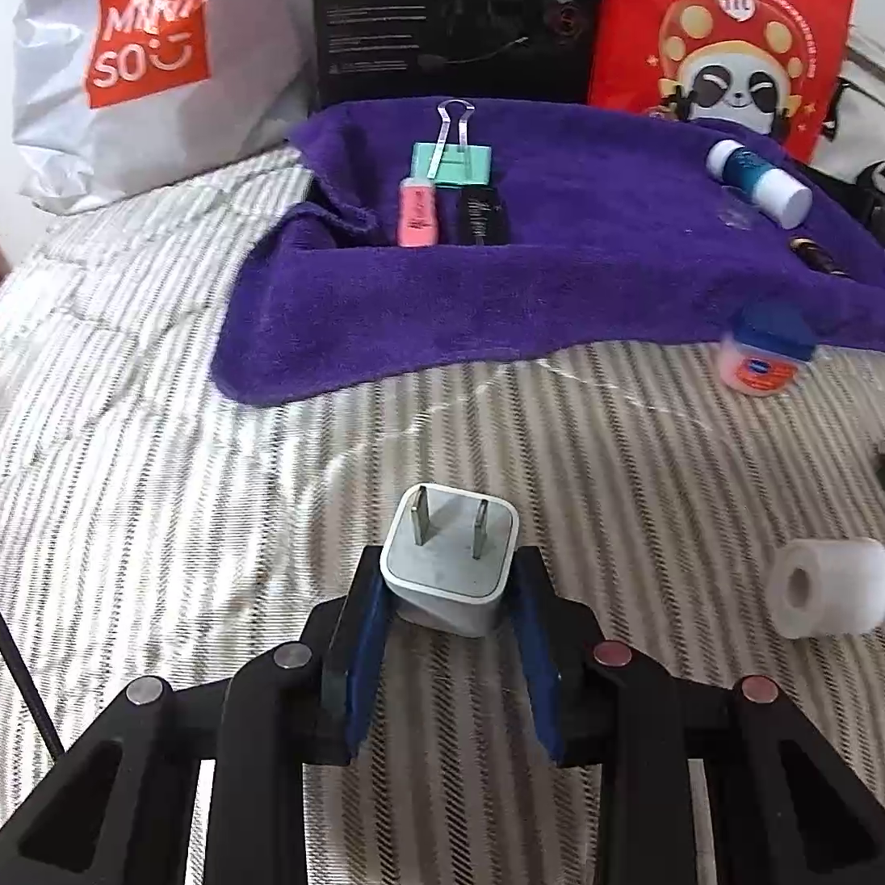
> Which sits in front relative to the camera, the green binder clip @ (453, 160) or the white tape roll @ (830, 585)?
white tape roll
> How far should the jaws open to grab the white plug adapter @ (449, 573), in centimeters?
2.7
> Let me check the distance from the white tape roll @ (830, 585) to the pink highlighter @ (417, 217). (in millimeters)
210
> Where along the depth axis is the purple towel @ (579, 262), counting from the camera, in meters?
0.155
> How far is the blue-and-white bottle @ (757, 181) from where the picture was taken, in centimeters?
25.4
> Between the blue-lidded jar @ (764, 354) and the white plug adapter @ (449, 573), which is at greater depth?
blue-lidded jar
